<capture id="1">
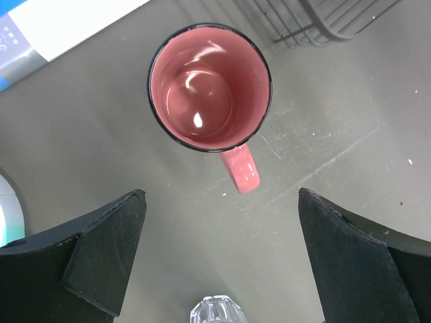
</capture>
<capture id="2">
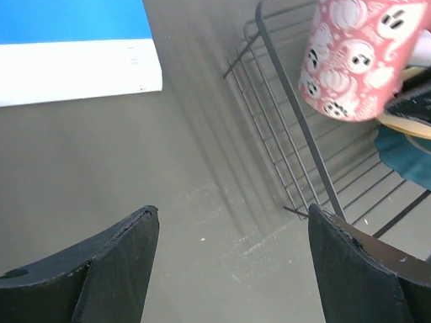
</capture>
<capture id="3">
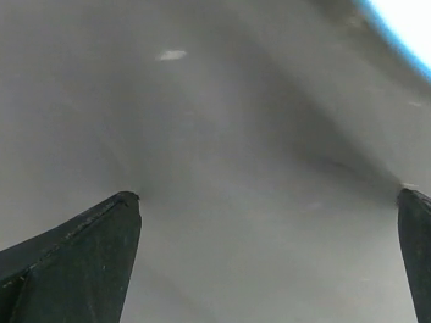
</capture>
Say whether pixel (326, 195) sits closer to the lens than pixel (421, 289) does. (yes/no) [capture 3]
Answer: no
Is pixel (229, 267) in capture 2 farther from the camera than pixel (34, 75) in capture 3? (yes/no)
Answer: yes
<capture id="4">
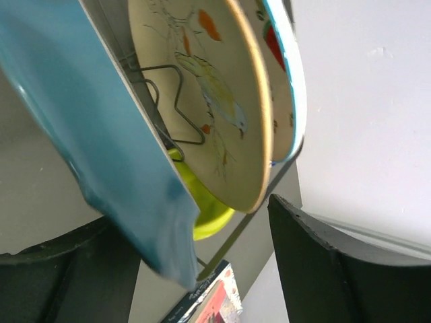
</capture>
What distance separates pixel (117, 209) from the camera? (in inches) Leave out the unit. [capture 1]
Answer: 4.4
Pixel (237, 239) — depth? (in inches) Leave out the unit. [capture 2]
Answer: 14.6
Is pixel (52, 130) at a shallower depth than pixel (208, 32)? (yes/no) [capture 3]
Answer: no
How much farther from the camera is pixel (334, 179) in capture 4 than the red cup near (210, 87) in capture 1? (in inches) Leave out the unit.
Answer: 12.8
